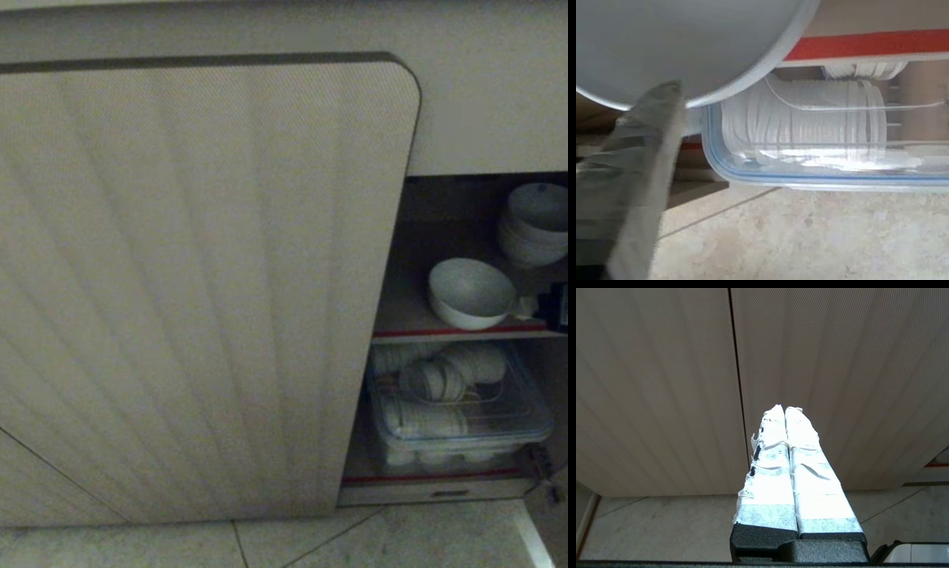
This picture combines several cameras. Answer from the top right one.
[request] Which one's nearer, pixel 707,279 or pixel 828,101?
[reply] Pixel 828,101.
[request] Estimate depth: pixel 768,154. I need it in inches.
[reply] 16.2 in.
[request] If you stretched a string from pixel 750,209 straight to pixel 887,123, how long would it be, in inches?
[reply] 15.1 in.
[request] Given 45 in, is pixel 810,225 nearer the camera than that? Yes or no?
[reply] Yes.
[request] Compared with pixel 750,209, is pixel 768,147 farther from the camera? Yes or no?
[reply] No.
